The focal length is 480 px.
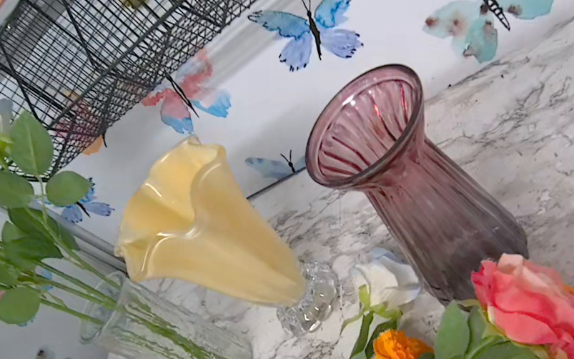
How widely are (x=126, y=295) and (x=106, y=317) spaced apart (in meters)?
0.029

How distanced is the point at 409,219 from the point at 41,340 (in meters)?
0.758

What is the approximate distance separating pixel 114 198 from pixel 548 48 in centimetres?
71.2

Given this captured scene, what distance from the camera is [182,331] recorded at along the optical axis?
53.7 centimetres

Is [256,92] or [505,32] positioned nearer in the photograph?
[505,32]

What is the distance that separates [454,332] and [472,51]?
0.362 meters

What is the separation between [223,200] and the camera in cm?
44.6

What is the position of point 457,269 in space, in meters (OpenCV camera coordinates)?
(0.142, 0.071, 0.385)

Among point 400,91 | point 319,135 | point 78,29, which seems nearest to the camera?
point 400,91

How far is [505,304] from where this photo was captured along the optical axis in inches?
12.60

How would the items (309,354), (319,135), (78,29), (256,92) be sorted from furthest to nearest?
1. (256,92)
2. (78,29)
3. (309,354)
4. (319,135)

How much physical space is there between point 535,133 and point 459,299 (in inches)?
7.97

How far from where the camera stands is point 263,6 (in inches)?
24.35

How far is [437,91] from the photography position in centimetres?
63.9

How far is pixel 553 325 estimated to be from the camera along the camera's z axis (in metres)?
0.312

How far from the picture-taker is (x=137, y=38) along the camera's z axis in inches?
24.75

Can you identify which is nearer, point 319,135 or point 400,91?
point 400,91

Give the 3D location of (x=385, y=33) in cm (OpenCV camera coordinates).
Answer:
(12.4, -16.4, 61.2)

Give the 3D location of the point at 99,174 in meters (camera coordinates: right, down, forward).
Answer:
(-0.317, -0.003, 0.849)

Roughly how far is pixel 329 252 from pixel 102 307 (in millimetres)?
274

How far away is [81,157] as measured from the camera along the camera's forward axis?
0.832m

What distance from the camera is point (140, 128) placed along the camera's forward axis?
2.532 feet
